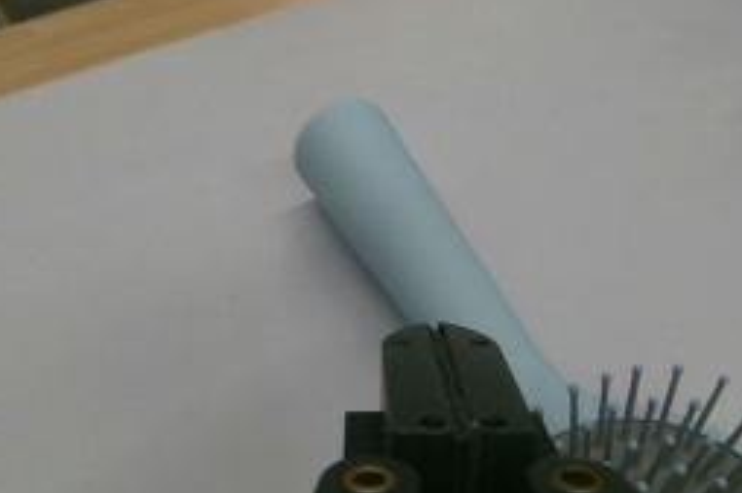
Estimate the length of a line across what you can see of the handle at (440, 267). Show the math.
Real span ≈ 2.5 cm
Endpoints: (392, 302), (471, 247)
Apparent span = sqrt((471 - 392)^2 + (302 - 247)^2) = 96 px
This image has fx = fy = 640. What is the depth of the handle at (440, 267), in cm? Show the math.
Depth = focal length * real span / apparent span = 640 * 2.5 / 96 = 16.7 cm
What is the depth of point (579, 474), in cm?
7.3
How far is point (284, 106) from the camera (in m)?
0.228
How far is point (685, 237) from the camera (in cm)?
18.3
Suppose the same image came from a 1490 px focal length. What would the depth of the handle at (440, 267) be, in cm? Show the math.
Depth = focal length * real span / apparent span = 1490 * 2.5 / 96 = 38.8 cm
